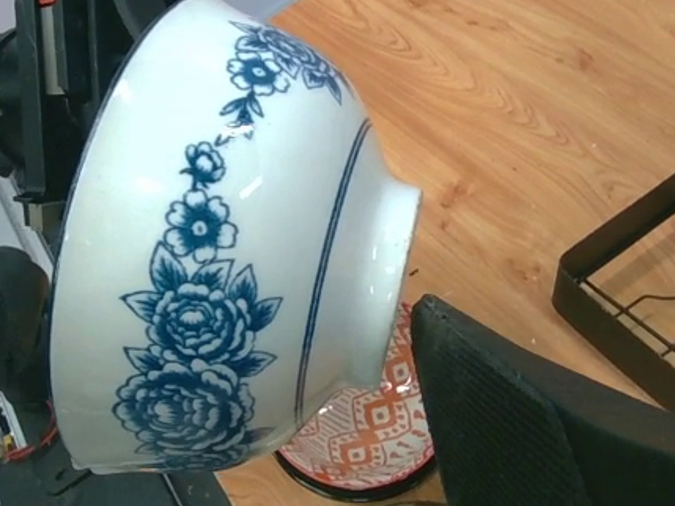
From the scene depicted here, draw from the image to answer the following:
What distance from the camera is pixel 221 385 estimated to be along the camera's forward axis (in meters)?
0.123

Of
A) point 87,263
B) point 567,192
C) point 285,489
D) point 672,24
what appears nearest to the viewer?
point 87,263

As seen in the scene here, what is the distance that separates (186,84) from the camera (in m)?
0.121

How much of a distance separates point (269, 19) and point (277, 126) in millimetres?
675

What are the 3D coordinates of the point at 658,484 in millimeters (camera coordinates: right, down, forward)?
(29, 22, 69)

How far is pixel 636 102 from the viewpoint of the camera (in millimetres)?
597

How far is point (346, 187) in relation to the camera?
0.433ft

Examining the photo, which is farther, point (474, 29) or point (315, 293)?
point (474, 29)

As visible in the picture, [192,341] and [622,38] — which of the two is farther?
[622,38]

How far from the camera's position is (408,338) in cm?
44.7

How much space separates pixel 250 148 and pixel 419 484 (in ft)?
1.055

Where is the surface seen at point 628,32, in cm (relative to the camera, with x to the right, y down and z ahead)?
(25.8, -19.9, 64.1)

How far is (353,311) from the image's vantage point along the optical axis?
13.5 cm

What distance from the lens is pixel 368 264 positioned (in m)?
0.137

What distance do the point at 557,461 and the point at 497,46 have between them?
0.625 m

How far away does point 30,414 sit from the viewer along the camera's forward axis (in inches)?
20.49

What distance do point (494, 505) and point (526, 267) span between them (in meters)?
0.440

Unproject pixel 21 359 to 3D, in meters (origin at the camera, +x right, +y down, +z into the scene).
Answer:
(-0.217, 0.074, 0.441)

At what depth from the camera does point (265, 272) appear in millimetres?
120

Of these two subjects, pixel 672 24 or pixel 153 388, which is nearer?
pixel 153 388

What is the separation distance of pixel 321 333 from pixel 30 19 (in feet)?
0.494

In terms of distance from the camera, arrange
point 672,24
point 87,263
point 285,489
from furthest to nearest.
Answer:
point 672,24, point 285,489, point 87,263

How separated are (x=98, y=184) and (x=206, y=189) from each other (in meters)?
0.019
